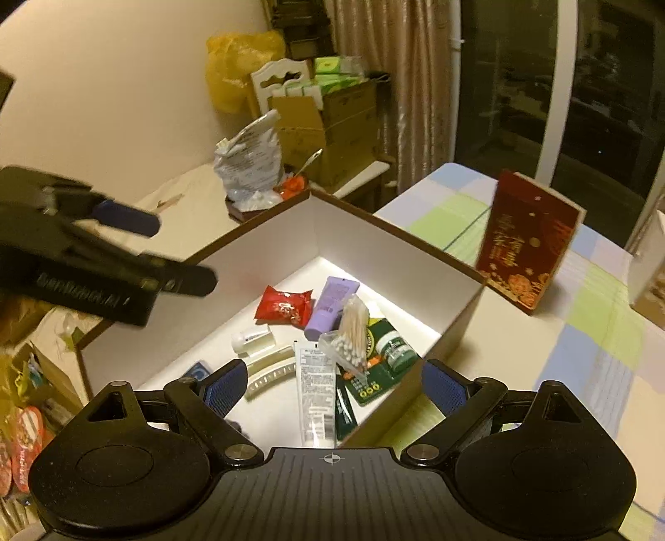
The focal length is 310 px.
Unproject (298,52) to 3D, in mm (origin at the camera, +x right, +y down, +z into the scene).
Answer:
(-154, -1291, 1382)

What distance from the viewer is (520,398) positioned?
0.249 ft

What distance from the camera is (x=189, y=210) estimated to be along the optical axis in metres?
1.16

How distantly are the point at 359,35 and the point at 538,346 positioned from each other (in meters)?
1.79

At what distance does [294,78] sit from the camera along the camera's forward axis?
3.905 feet

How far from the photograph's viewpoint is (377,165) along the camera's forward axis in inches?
54.19

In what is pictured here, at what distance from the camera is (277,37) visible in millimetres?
1111

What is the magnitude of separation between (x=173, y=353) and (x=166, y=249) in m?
0.81

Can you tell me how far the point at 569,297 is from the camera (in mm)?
355

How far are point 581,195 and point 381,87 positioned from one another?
4.238 ft

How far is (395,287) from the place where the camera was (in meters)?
0.37

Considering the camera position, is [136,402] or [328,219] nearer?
[136,402]

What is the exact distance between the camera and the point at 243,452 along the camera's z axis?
5.6 cm

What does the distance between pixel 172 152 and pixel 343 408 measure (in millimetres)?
1458

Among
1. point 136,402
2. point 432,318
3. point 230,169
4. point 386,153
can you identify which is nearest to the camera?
point 136,402

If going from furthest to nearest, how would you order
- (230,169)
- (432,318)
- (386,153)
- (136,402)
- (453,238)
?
(386,153) → (230,169) → (453,238) → (432,318) → (136,402)

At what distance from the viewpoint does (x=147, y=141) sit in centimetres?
115.3

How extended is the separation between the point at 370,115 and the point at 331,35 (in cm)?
83.6

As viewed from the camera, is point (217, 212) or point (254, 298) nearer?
point (254, 298)

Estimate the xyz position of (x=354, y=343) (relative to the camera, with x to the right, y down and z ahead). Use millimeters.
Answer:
(30, 64, 314)

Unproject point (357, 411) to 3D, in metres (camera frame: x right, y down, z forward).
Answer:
(0.033, 0.133, 0.298)

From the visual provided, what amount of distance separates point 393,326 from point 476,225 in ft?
0.85
